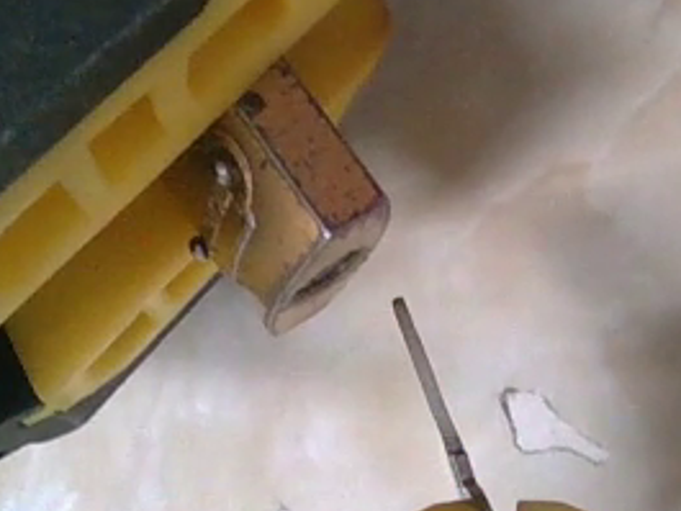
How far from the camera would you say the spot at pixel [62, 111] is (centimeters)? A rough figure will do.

7 centimeters

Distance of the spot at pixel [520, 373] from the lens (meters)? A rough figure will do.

0.12 meters

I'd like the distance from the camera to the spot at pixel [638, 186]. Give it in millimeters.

109 millimeters

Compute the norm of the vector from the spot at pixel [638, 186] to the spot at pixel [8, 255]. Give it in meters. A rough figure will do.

0.06 meters

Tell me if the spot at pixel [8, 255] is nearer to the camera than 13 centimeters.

Yes

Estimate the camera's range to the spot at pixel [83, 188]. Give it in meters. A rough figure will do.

0.08 meters

